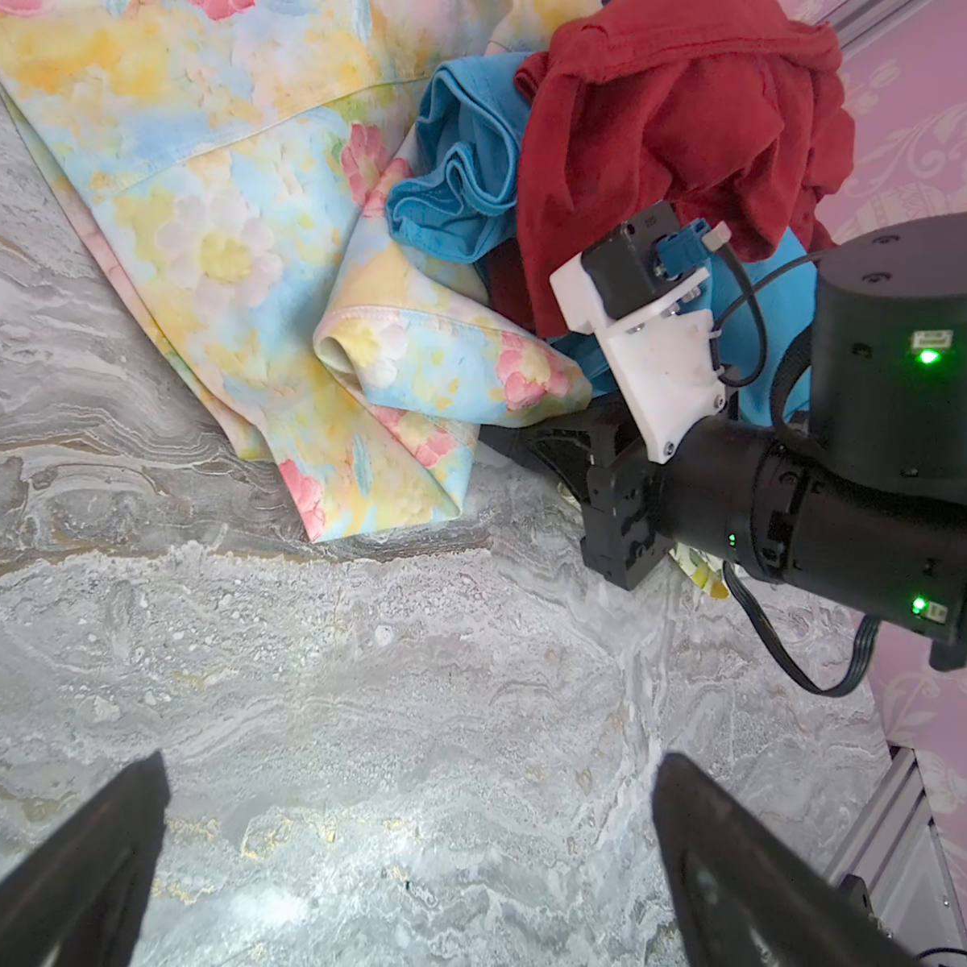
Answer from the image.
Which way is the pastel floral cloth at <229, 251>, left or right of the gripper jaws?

left

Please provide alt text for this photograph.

A robotic arm reaches toward a heap of assorted fabrics on a marbled grey surface.

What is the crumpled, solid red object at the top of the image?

A piece of red fabric.

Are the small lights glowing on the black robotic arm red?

No, they are green.

